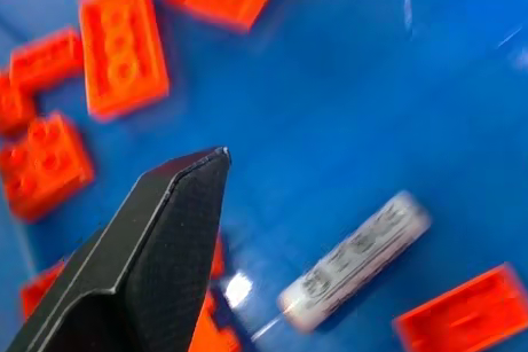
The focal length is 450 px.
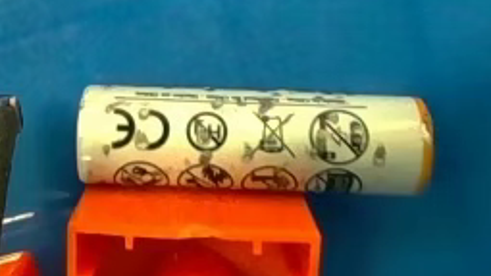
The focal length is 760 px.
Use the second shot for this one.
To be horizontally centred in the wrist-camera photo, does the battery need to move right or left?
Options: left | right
right
